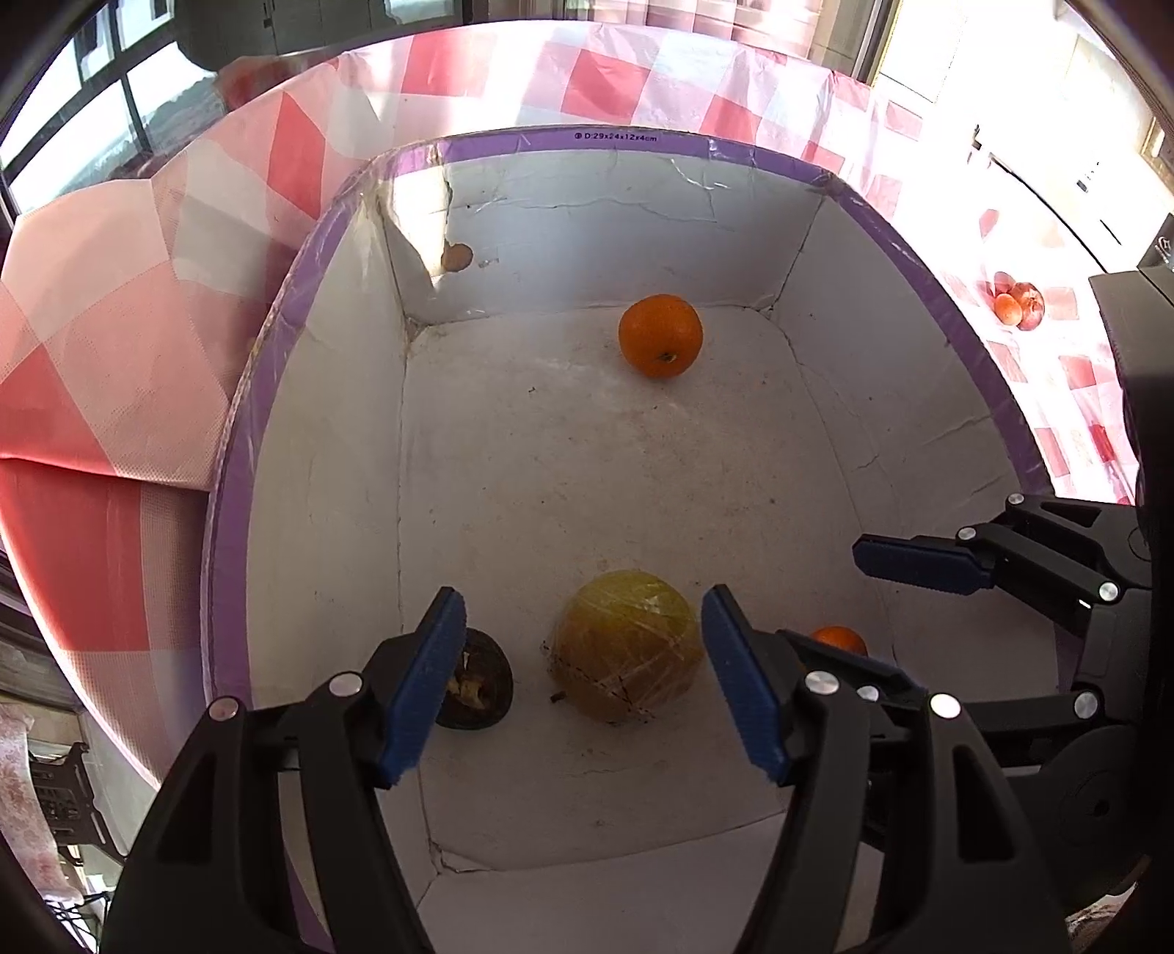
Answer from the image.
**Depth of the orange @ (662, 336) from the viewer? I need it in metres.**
0.218 m.

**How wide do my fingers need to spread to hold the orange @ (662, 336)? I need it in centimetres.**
I'd estimate 4.4 cm.

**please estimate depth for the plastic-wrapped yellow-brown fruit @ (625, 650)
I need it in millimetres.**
I'd estimate 157 mm.

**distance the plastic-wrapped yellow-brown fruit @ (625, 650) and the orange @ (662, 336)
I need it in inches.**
approx 5.9 in

